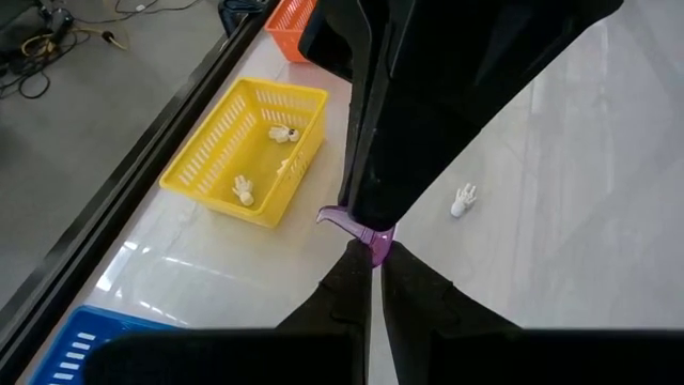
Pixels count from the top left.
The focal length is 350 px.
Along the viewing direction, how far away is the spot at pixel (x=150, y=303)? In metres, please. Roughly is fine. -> It's about 0.32 metres away.
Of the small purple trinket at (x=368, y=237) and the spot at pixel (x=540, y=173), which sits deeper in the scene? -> Looks like the spot at pixel (x=540, y=173).
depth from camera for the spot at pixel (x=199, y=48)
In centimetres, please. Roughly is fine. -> Roughly 213 centimetres.
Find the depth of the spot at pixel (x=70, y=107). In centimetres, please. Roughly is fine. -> 198 centimetres.
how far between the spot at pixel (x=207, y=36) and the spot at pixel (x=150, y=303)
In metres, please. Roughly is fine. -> Around 2.28 metres, point to point.
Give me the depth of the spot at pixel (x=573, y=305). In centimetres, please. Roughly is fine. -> Estimated at 27 centimetres.
